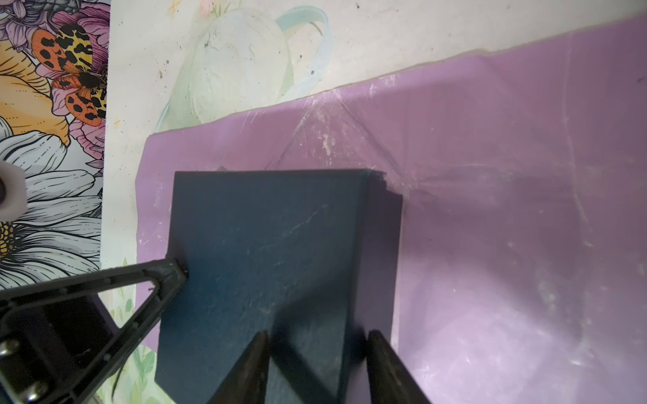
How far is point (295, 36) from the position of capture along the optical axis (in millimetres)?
191

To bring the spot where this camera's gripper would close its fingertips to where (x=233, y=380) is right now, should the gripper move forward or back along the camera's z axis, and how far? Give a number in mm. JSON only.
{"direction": "back", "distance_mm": 28}

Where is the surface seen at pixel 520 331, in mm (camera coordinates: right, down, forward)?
(107, 58, 119)

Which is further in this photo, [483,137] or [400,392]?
[483,137]

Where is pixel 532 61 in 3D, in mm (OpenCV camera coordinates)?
(111, -74, 117)

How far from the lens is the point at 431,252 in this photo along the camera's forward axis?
140mm

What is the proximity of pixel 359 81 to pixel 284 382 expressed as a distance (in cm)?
17.4

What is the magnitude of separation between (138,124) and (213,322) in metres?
0.349

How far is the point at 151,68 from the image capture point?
312 mm

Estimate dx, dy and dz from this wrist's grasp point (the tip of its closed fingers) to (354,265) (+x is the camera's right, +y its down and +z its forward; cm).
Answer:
(1.4, -3.4, -1.6)

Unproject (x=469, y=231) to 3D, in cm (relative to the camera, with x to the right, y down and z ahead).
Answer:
(8.8, 0.9, 13.0)

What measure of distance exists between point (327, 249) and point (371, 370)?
44 mm

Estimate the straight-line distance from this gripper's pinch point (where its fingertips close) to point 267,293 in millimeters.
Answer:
28

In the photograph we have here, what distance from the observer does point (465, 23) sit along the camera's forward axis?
0.132 meters

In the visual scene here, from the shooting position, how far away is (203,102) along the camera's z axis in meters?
0.254

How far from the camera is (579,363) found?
0.108m

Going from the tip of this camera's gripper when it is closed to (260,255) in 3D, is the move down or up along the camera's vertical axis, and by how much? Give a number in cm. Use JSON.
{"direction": "up", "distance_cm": 3.3}

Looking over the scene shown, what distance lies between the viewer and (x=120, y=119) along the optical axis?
0.360 m

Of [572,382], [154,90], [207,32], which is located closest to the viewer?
[572,382]

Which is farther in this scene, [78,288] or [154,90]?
[154,90]

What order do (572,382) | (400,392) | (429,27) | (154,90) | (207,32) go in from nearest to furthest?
(400,392), (572,382), (429,27), (207,32), (154,90)

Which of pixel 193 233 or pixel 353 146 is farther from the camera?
pixel 353 146

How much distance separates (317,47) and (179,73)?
0.655 feet

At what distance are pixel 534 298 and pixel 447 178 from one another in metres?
0.072

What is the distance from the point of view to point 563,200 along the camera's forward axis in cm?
11.1

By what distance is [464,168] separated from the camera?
0.131 meters

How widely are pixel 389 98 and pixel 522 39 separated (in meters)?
0.069
